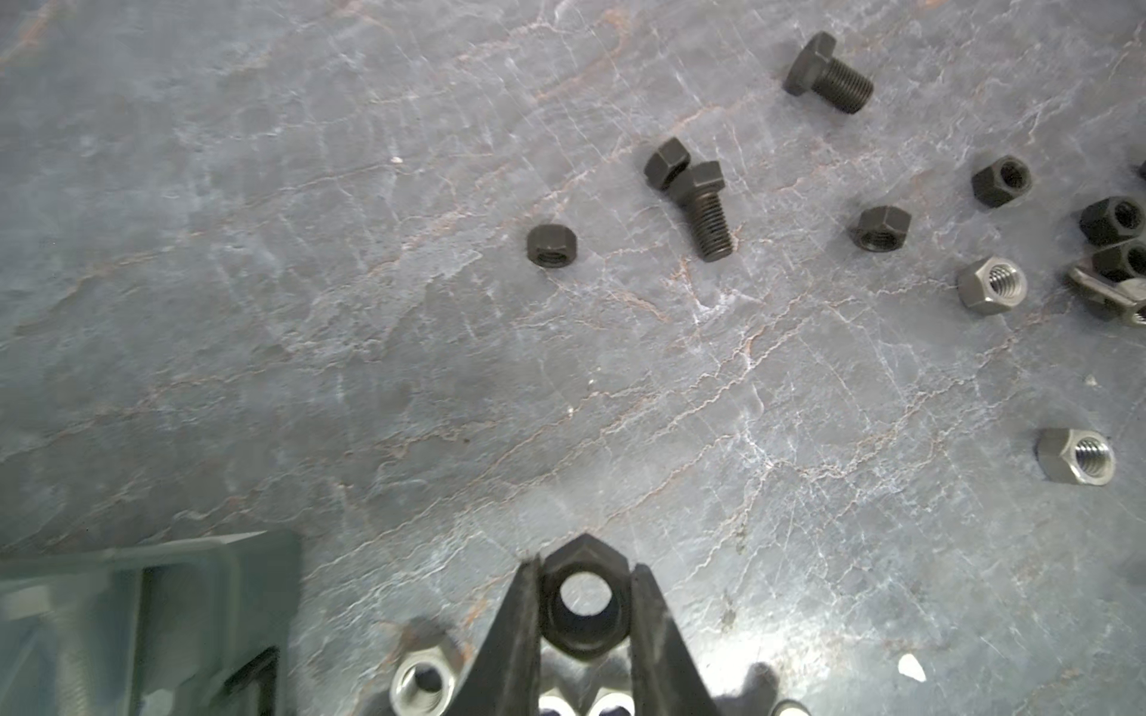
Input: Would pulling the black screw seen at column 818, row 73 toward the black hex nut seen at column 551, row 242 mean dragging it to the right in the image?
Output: no
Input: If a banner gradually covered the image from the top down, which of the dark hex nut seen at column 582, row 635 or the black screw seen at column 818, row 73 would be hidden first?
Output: the black screw
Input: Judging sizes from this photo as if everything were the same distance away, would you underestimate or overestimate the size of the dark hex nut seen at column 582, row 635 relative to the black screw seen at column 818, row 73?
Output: overestimate
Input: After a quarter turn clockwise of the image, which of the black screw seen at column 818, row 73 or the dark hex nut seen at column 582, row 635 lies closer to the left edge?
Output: the dark hex nut
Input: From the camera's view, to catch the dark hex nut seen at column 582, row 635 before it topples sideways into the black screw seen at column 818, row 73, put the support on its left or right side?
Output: right
